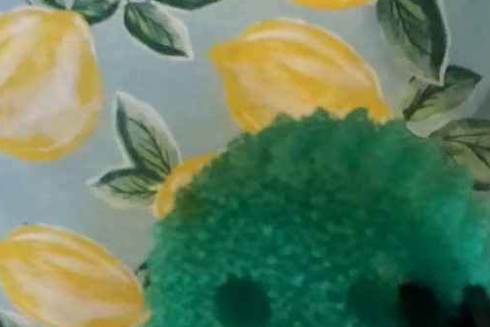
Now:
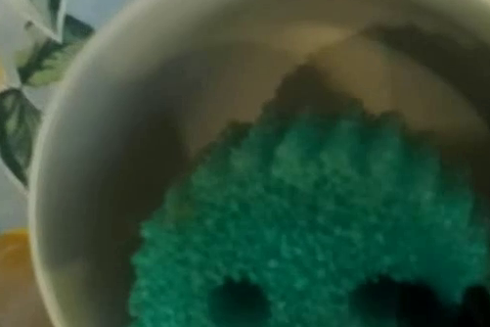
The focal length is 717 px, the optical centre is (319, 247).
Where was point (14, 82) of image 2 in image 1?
[399, 120]
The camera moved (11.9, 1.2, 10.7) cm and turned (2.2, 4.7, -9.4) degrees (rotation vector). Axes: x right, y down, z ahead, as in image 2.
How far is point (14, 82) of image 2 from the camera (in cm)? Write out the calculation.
Same point in image 1: (399, 120)
Lens distortion: small
Without the rotation = (399, 120) rotated by (-2.2, -4.7, 9.4) degrees = (357, 159)
Shift in x = 357 - 14 = 343 px
Pixels from centre = 357 - 319 = 38 px
Depth = (focal length × move right - pixels from centre × move ahead) / shift = (717 × 11.9 - 38 × 10.7) / 343 = (8532.3 - 406.6) / 343 = 8125.7 / 343 = 23.7 cm
